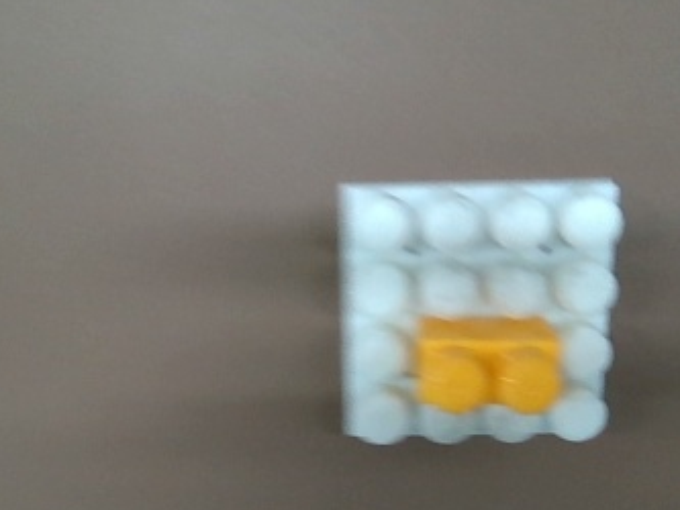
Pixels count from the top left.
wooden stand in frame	N
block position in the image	[489, 366]
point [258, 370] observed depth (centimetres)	40
